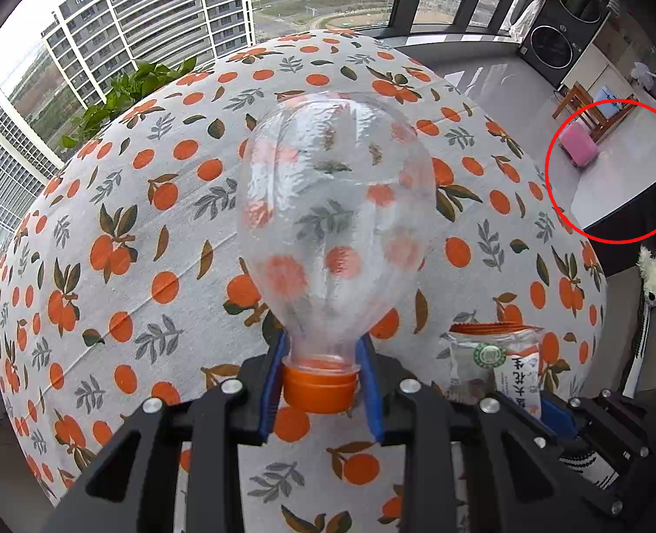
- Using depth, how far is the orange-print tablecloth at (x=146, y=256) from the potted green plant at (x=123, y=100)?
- Looks like 69.8 cm.
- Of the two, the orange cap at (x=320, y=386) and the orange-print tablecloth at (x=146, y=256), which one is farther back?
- I'd go with the orange-print tablecloth.
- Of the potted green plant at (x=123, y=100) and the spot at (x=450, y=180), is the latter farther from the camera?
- no
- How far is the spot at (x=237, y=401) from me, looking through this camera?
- Roughly 7.1 cm from the viewpoint.
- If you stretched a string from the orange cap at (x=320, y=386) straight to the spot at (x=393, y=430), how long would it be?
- About 3.4 cm apart.
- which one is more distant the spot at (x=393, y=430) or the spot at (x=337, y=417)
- That would be the spot at (x=337, y=417).
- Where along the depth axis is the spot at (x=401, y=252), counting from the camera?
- 9.5 cm, roughly.
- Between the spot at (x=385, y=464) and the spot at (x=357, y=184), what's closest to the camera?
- The spot at (x=357, y=184) is nearer the lens.
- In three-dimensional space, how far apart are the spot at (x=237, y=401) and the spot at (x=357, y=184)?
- ~8.0 cm
